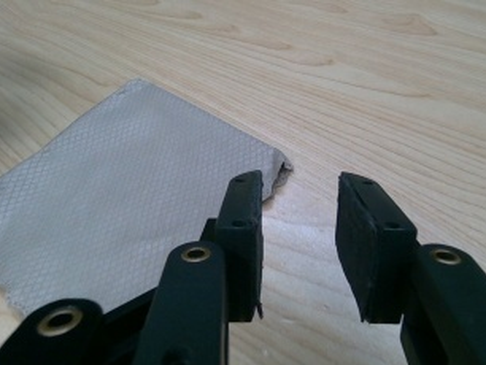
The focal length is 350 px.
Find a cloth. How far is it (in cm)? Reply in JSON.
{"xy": [73, 227], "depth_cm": 16.9}
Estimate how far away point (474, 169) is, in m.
0.172
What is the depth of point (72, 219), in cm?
17.2
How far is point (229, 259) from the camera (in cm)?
7.7
